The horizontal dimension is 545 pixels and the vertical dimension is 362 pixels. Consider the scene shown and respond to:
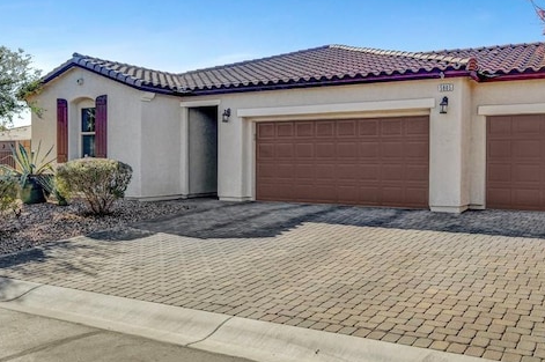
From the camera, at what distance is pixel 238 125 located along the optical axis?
51.6ft

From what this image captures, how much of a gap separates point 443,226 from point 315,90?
563cm

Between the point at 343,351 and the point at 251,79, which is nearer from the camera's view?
the point at 343,351

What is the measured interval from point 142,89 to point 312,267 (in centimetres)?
947

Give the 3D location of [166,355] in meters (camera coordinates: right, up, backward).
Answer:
(-0.99, -1.63, -4.94)

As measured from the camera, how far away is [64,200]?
46.4ft

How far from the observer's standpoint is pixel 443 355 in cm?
451

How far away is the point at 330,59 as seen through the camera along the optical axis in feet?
55.5

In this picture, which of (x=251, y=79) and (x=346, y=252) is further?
(x=251, y=79)

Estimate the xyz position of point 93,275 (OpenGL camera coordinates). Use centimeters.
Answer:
(-261, -138, -779)

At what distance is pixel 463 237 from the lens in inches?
375

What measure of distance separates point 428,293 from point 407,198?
7.39 meters

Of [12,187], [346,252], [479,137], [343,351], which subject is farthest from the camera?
[479,137]

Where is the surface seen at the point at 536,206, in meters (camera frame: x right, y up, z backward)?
(6.59, -0.64, -12.52)

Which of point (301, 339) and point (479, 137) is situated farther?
point (479, 137)

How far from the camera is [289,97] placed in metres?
14.9

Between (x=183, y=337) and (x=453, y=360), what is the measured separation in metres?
2.71

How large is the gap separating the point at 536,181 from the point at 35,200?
43.4 ft

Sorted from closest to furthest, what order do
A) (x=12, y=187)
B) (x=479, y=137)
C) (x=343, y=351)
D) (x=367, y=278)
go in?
(x=343, y=351) → (x=367, y=278) → (x=12, y=187) → (x=479, y=137)

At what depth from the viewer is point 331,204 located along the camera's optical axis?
47.7 feet

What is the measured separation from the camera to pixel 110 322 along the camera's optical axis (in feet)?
19.9

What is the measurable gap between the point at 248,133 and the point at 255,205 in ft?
7.81

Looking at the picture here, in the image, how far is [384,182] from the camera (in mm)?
13758
